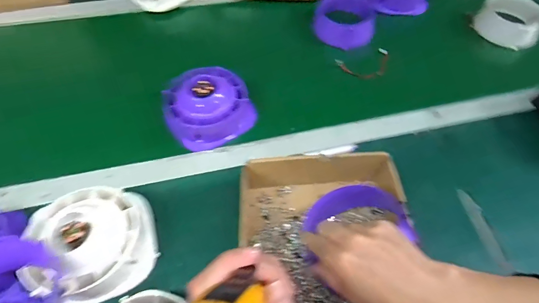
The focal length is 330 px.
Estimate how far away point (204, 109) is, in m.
0.51
